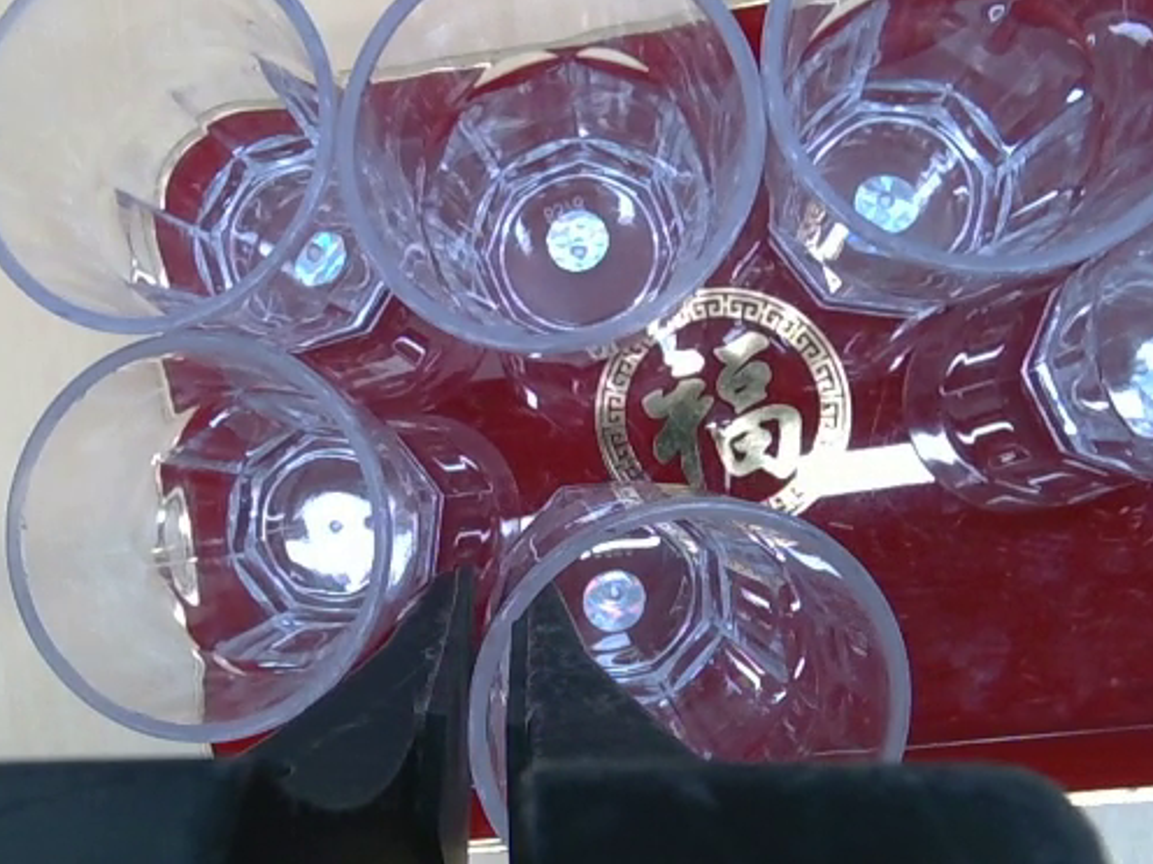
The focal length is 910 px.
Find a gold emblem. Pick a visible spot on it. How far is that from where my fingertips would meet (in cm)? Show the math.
Where the fingertips would meet: at (498, 595), depth ~ 14.9 cm
Gold emblem: at (731, 389), depth ~ 19.8 cm
Forward = object depth - fingertip depth = 19.8 - 14.9 = 4.9 cm
Right of the fingertips ~ 4.9 cm
Down from the fingertips ~ -4.0 cm
Distance = sqrt(forward**2 + right**2 + down**2) = sqrt(4.9**2 + 4.9**2 + (-4.0)**2) = 8.0 cm
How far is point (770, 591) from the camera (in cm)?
19.4
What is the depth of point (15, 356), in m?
0.22
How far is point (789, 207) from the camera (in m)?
0.18
